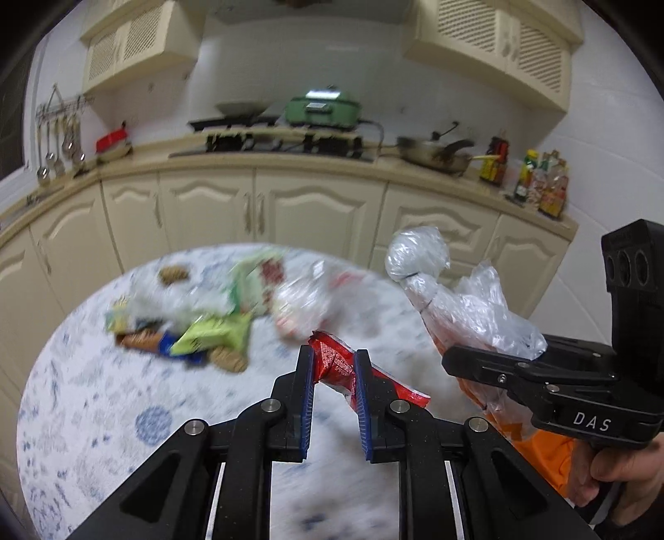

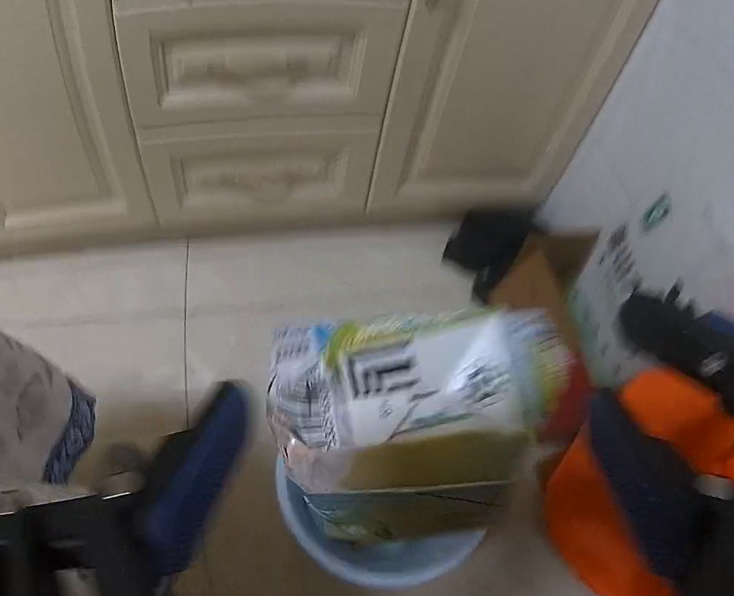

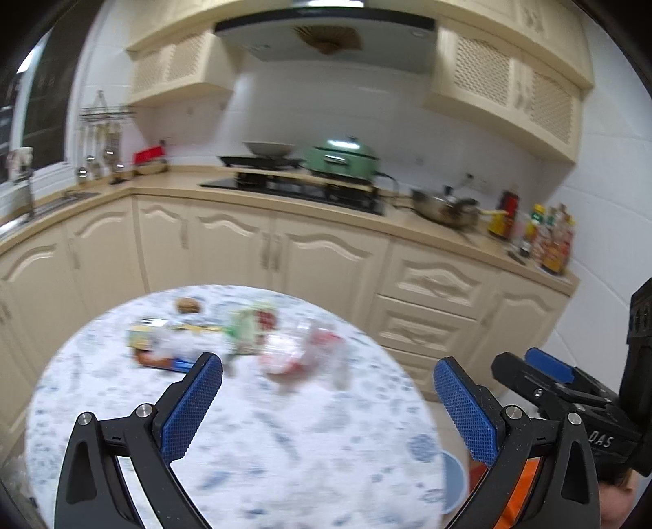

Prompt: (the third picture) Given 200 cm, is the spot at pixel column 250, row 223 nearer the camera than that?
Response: yes

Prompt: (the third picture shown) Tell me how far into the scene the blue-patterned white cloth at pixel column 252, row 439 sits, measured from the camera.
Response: 25.8 cm

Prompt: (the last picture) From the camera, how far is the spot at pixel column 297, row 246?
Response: 94.1 cm

